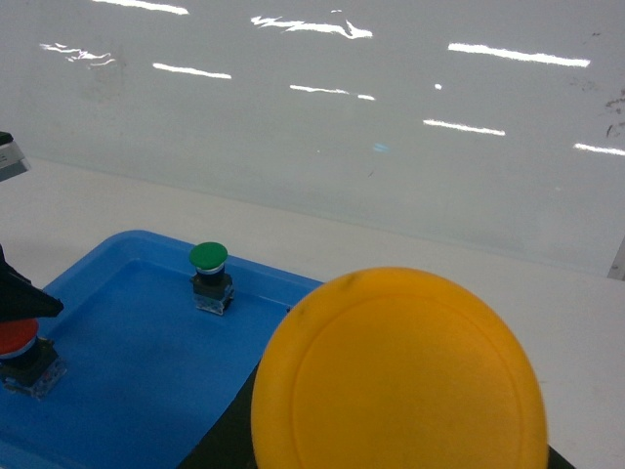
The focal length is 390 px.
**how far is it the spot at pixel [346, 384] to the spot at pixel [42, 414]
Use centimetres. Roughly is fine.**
37 centimetres.

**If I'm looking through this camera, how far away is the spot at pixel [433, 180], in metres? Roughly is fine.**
0.56 metres.

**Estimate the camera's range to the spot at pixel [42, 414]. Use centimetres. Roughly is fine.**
33 centimetres.

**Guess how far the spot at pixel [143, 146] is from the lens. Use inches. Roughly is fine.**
25 inches.

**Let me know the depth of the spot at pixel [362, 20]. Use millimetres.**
504 millimetres.

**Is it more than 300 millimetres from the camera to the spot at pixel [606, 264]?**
Yes.

